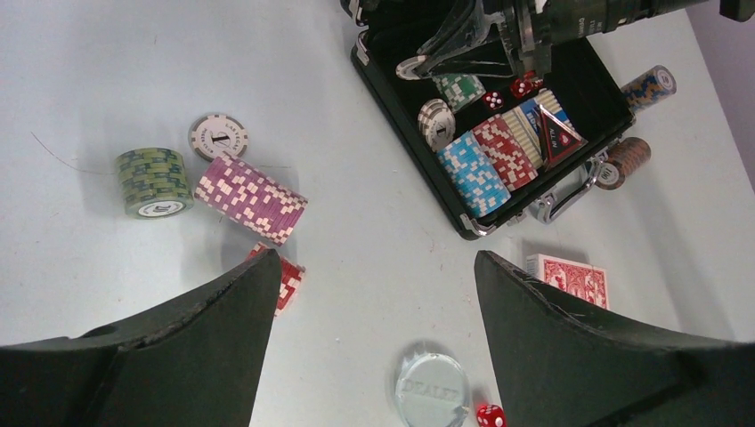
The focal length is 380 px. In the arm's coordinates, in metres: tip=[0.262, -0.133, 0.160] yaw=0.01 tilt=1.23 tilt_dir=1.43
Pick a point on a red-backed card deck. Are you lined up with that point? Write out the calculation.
Red-backed card deck: at (578, 277)
Where the gripper would land, going straight down: (297, 298)
Error right in the picture: about 0.269 m
Error up in the picture: about 0.027 m
Picture right, in the arm's axes = (cos(yaw), sin(yaw)) = (cos(0.01), sin(0.01)) = (1.000, 0.010)
Picture up, in the arm's axes = (-sin(yaw), cos(yaw)) = (-0.010, 1.000)
Move = error right * picture right + error up * picture up = 0.269 * (1.000, 0.010) + 0.027 * (-0.010, 1.000) = (0.269, 0.030) m
Target = tip + move = (0.262, -0.133) + (0.269, 0.030) = (0.531, -0.103) m
Distance to move = sqrt(0.269^2 + 0.030^2) = 0.271 m
Lined up (within 0.02 m)? 0.271 >= 0.02, so no
